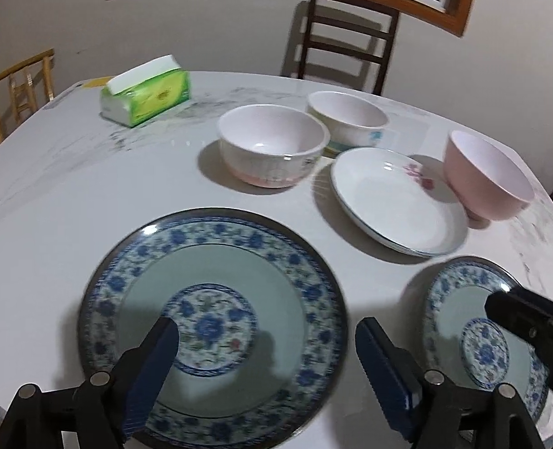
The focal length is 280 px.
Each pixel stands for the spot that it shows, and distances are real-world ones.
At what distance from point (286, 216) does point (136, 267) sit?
5.90 inches

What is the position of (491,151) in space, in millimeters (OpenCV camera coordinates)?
(336, -121, 334)

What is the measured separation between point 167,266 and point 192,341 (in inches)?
2.67

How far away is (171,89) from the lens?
405mm

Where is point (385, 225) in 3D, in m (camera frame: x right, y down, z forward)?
(0.118, -0.001, 0.288)

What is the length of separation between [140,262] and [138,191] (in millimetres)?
110

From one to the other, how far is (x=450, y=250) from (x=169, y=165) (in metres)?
0.329

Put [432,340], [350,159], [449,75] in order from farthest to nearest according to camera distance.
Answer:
[449,75]
[350,159]
[432,340]

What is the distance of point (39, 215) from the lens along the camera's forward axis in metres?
0.244

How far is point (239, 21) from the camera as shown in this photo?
907 mm

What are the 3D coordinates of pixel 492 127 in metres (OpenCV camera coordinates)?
(1.187, -0.561, 1.141)

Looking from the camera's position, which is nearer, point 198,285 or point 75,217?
point 198,285

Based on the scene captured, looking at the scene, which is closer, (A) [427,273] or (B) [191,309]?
(B) [191,309]

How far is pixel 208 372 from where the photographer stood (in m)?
0.164

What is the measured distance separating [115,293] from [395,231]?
276 millimetres

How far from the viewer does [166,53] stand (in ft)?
3.208

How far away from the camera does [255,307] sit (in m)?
0.204

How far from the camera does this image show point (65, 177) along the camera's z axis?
0.292m

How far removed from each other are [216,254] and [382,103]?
542 millimetres

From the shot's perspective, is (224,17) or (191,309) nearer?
(191,309)

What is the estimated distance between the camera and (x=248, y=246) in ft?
0.771

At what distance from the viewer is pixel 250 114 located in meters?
0.313

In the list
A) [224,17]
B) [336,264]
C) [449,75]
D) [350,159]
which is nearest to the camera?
[336,264]
